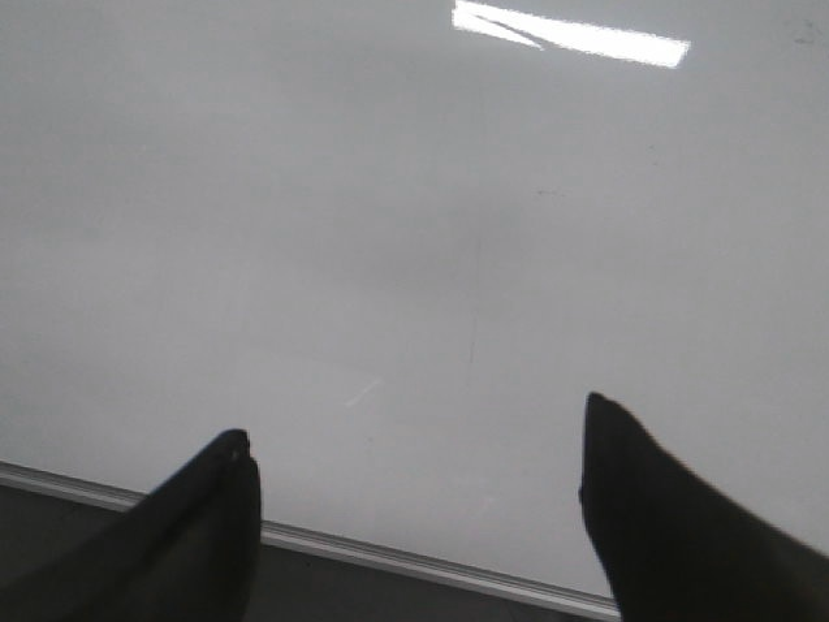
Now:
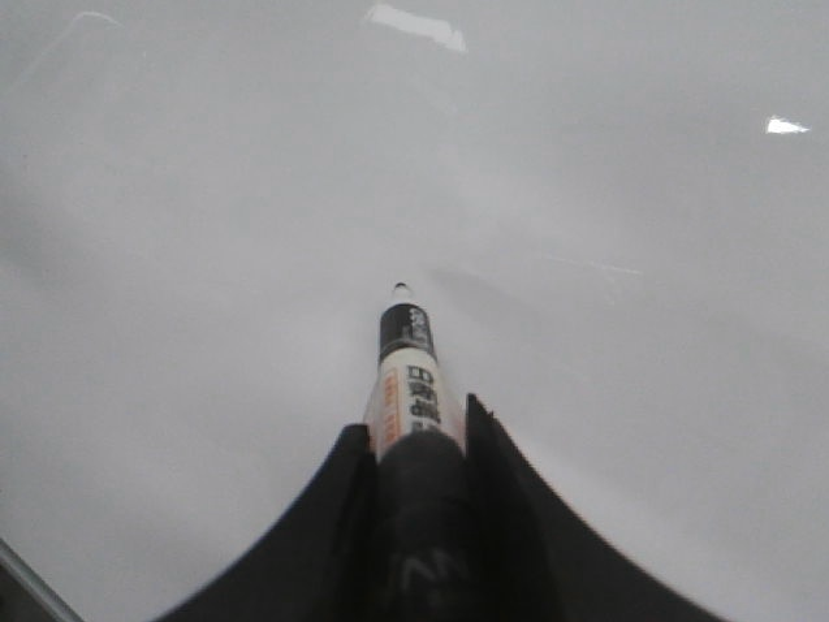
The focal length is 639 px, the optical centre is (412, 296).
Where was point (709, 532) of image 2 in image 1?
[227, 81]
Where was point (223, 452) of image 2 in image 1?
out of view
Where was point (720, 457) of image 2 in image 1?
[214, 25]
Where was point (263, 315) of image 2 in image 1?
out of view
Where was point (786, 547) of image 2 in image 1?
[267, 72]
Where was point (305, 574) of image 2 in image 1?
on the gripper
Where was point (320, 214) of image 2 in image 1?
out of view
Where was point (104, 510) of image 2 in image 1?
out of view
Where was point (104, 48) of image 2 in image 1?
out of view
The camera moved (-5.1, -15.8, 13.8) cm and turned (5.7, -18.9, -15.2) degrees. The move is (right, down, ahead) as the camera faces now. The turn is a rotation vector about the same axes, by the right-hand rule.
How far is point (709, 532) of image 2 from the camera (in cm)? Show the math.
Same point in image 1: (227, 81)
Lens distortion: small
Without the rotation = (227, 81) rotated by (-5.7, 18.9, 15.2) degrees = (493, 143)
Parallax in y = 143 - 532 = -389 px
Pixels from centre = 143 - 296 = -153 px
Depth = (focal length · move down - pixels from centre · move ahead) / parallax = (639 · (-15.8) - (-153) · 13.8) / (-389) = (-10096.2 - (-2111.4)) / (-389) = -7984.8 / (-389) = 20.5 cm
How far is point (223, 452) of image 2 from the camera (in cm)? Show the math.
Same point in image 1: out of view, so can't triangulate
Depth ≈ 31.1 cm
